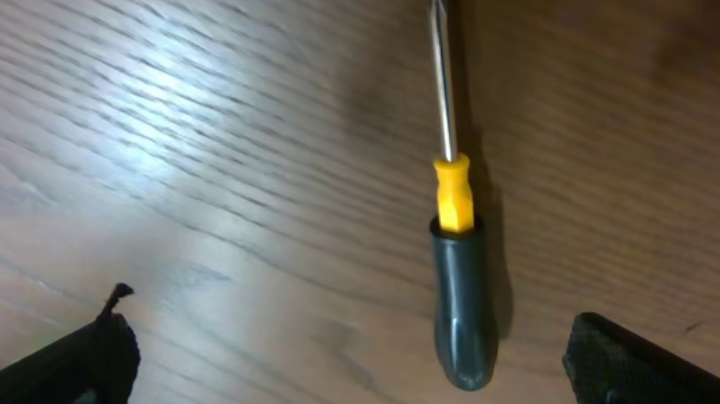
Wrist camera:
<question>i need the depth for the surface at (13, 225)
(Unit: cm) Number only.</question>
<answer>17.7</answer>
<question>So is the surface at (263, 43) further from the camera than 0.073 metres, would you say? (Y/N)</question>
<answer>Y</answer>
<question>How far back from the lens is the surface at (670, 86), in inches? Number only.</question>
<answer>5.0</answer>
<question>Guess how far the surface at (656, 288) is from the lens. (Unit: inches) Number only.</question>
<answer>6.5</answer>
